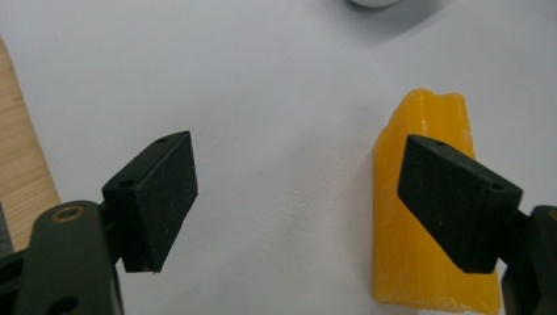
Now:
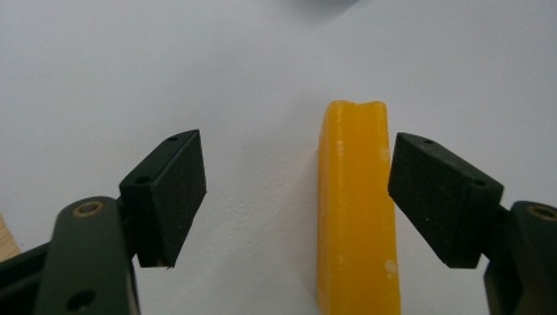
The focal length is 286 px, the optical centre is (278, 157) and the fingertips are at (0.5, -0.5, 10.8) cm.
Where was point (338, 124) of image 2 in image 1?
[420, 107]
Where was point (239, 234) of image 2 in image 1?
[294, 220]
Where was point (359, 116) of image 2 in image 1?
[438, 104]
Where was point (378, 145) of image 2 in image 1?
[460, 128]
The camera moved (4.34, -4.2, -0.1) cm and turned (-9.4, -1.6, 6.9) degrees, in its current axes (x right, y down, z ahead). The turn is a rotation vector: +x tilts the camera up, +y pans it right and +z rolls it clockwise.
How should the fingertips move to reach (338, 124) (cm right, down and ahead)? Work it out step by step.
Same point in image 1: (420, 107)
Lens distortion: small
With the camera's turn undone = (420, 107) rotated by (9.4, 1.6, -6.9) degrees = (427, 37)
Parallax in x = 427 - 338 = 89 px
Pixels from centre = 427 - 278 = 149 px
Depth = (focal length * move right - pixels from centre * move ahead) / parallax = (286 * 4.34 - 149 * (-0.1)) / 89 = (1241.24 - (-14.9)) / 89 = 1256.14 / 89 = 14.1 cm
Right of the camera = (x - centre x) * depth / focal length = (338 - 278) * 14.1 / 286 = 3.0 cm
Down from the camera = (y - centre y) * depth / focal length = (124 - 157) * 14.1 / 286 = -1.6 cm
From the fingertips = (right, down, depth) - fingertips = (3.0, -1.6, 14.1) - (0.5, -0.5, 10.8) = (2.5, -1.1, 3.3) cm
Would closing now pinch that exact spot? no
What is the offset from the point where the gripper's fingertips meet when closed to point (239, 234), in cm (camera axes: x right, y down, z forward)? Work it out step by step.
Same point in image 1: (294, 220)
Lens distortion: small
With the camera's turn undone = (294, 220) rotated by (9.4, 1.6, -6.9) degrees = (306, 170)
Parallax in x = 306 - 239 = 67 px
Pixels from centre = 306 - 278 = 28 px
Depth = (focal length * move right - pixels from centre * move ahead) / parallax = (286 * 4.34 - 28 * (-0.1)) / 67 = (1241.24 - (-2.8)) / 67 = 1244.04 / 67 = 18.6 cm
Right of the camera = (x - centre x) * depth / focal length = (239 - 278) * 18.6 / 286 = -2.5 cm
Down from the camera = (y - centre y) * depth / focal length = (234 - 157) * 18.6 / 286 = 5.0 cm
From the fingertips = (right, down, depth) - fingertips = (-2.5, 5.0, 18.6) - (0.5, -0.5, 10.8) = (-3.0, 5.5, 7.8) cm
Would closing now pinch that exact spot? no
